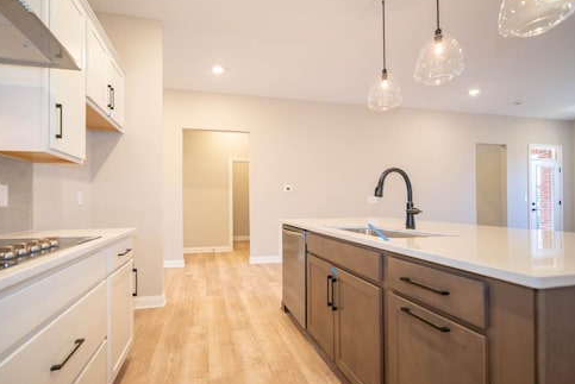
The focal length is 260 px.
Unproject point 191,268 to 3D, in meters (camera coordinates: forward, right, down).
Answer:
(4.01, -1.57, 1.22)

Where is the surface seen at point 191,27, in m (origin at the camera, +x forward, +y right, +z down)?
(2.64, -1.02, -1.68)

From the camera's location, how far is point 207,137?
535cm

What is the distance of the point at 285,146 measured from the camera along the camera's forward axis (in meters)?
4.68

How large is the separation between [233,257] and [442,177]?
4511 mm

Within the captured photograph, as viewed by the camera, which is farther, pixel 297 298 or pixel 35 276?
pixel 297 298

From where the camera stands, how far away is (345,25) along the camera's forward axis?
2.80 m

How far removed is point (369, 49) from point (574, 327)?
3.29 metres

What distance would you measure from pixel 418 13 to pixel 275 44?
1.42 meters

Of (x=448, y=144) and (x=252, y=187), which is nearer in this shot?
(x=252, y=187)

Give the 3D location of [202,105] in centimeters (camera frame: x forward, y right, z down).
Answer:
(422, -143, -142)

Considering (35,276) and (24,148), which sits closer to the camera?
(35,276)

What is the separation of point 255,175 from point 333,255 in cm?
305

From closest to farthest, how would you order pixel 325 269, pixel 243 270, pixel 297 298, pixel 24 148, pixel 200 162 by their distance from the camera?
1. pixel 24 148
2. pixel 325 269
3. pixel 297 298
4. pixel 243 270
5. pixel 200 162

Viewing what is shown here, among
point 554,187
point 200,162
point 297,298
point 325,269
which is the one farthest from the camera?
point 554,187

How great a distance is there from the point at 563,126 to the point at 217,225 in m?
8.11

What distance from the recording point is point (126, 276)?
4.90 ft

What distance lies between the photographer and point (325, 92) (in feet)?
15.0

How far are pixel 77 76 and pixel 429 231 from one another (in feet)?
7.45

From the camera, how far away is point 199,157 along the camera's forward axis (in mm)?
5319

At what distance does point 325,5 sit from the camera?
8.12 feet

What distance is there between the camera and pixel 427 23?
113 inches

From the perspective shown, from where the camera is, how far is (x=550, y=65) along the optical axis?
4.00m
